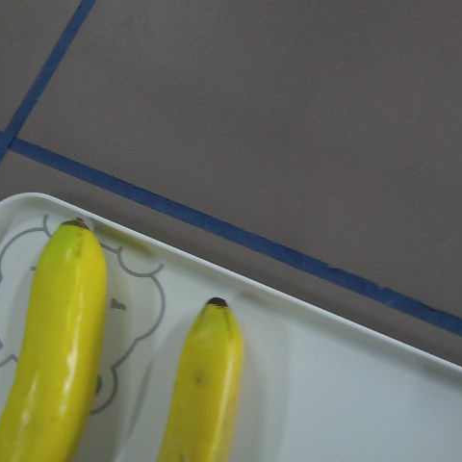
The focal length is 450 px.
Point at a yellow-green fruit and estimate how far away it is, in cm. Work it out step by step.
Position in the image: (46, 411)
Edges: (23, 339), (98, 361)
Size in the image = sqrt((98 - 23)^2 + (361 - 339)^2) = 78 px
Physical size: about 4.2 cm
Distance = focal length * physical size / size in the image = 450 * 4.2 / 78 = 24.2 cm
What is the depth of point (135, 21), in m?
0.341
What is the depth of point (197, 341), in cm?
24.5
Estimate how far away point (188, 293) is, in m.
0.288
